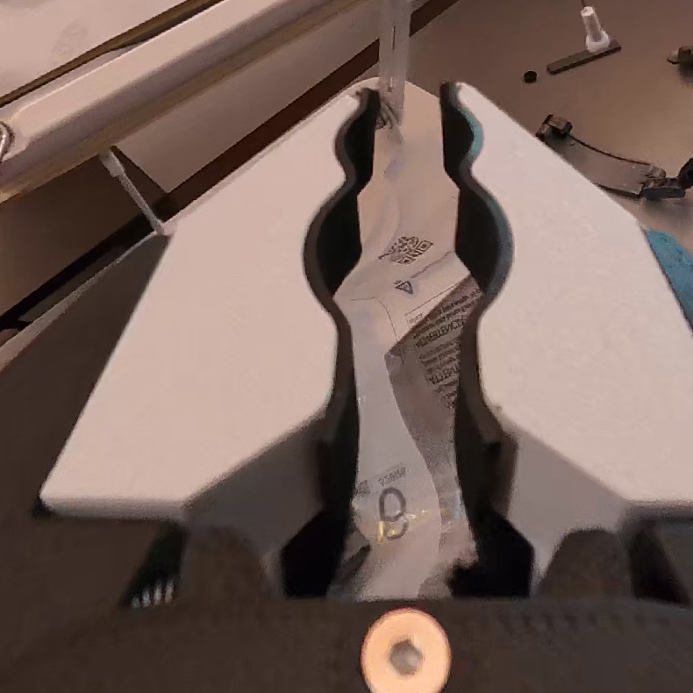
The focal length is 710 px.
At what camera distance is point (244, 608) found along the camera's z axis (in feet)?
0.195

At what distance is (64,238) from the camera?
17.77 inches

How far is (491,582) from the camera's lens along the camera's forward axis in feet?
0.942

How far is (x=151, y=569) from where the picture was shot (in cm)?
6.8

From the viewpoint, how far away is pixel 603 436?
0.071m

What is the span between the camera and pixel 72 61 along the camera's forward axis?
0.210 m
